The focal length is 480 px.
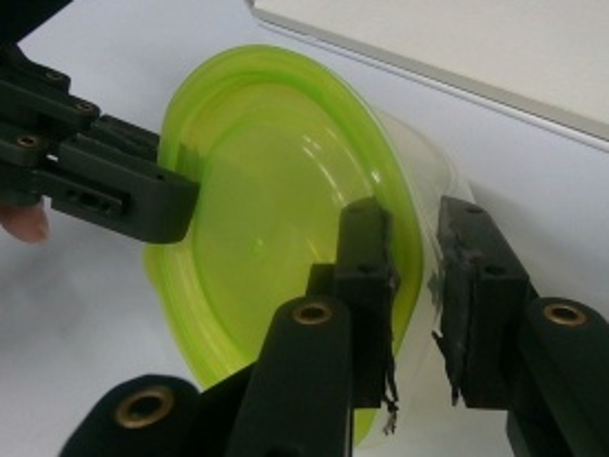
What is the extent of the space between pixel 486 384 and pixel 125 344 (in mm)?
179

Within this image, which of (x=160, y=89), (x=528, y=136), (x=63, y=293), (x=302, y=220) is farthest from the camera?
(x=160, y=89)

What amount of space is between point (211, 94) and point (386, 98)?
0.118 meters

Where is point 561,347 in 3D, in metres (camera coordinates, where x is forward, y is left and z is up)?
(0.060, -0.034, -0.016)

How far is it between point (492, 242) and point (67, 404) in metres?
0.199

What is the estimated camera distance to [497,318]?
73mm

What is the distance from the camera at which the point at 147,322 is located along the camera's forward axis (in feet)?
0.725

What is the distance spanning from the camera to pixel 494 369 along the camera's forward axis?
76mm

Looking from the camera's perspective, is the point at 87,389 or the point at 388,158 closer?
the point at 388,158

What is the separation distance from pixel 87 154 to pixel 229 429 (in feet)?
0.314

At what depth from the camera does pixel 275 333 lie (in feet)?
0.224

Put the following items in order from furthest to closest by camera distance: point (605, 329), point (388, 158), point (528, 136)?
point (528, 136) → point (388, 158) → point (605, 329)

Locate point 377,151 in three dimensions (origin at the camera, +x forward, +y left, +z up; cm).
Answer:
(10.7, -1.7, 1.7)

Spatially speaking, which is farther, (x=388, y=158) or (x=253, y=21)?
(x=253, y=21)

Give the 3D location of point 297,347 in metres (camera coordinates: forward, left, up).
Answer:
(0.065, 0.001, -0.016)

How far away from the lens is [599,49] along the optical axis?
7.24 inches

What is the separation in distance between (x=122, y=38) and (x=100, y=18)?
50 mm

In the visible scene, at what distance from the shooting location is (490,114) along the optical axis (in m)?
0.207

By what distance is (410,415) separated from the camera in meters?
0.158

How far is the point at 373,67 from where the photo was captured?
9.88 inches

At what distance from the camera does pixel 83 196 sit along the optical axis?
0.459ft

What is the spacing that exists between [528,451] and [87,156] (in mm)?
123
